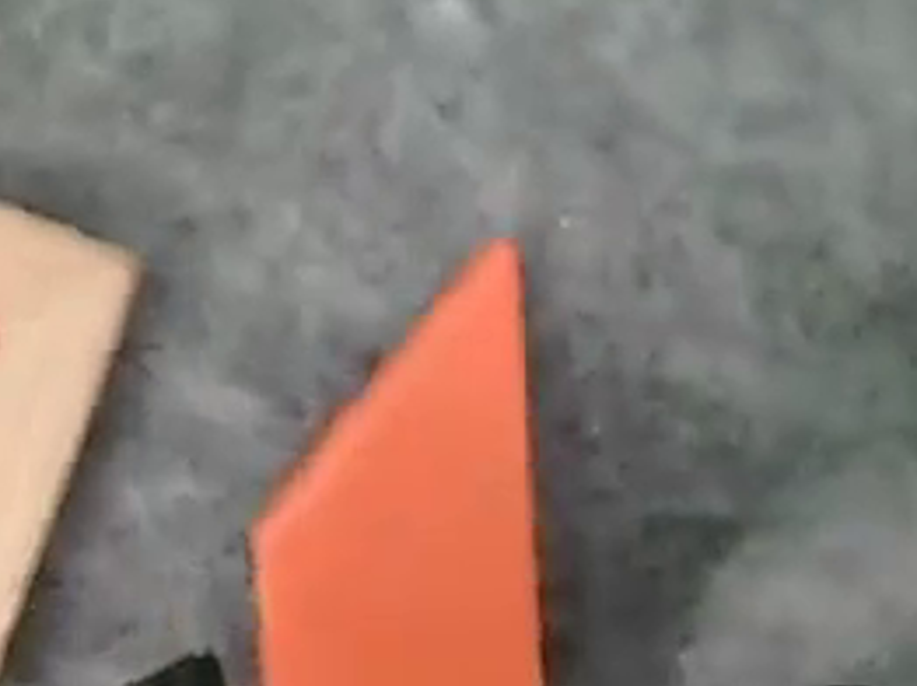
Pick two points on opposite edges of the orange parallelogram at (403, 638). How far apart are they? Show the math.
Physical size ≈ 2.6 cm
Endpoints: (256, 646), (539, 631)
Size in the image = √((539 - 256)² + (646 - 631)²) = 283 px
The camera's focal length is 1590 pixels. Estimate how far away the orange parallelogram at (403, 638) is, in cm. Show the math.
Depth = focal length × physical size / size in the image = 1590 × 2.6 / 283 = 14.6 cm
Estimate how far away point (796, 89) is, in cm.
14.6
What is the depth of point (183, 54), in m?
0.143
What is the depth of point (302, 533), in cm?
14.0
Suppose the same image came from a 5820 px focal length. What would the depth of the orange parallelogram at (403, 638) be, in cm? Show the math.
Depth = focal length × physical size / size in the image = 5820 × 2.6 / 283 = 53.5 cm
